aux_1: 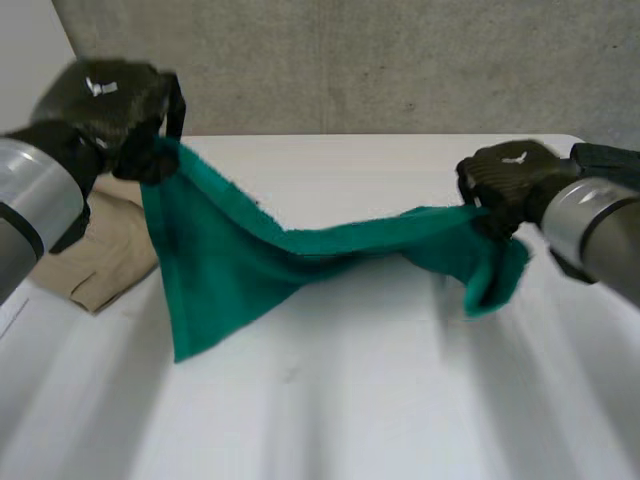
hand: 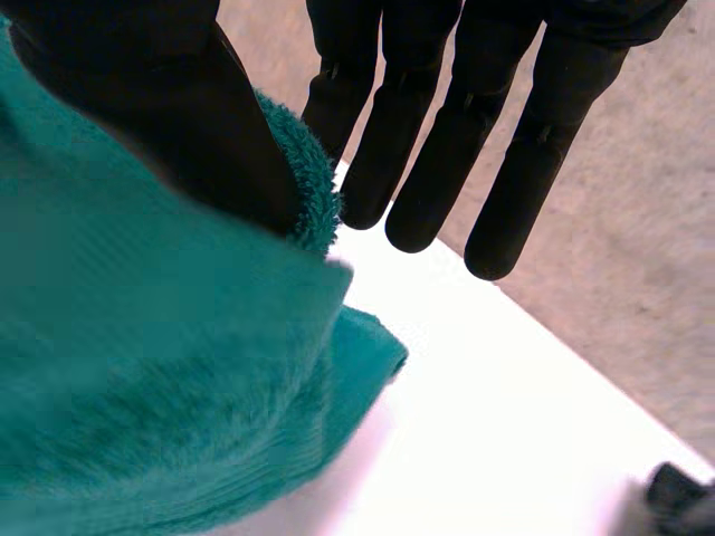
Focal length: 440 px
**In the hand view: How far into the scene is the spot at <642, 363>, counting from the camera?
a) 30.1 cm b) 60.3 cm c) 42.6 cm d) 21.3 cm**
b) 60.3 cm

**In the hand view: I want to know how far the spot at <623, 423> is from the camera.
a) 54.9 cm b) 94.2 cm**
a) 54.9 cm

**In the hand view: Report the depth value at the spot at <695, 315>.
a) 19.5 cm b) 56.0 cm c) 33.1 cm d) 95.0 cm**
b) 56.0 cm

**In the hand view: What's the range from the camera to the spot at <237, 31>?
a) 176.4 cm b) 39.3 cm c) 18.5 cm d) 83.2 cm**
d) 83.2 cm

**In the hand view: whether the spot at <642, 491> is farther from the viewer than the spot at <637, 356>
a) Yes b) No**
b) No

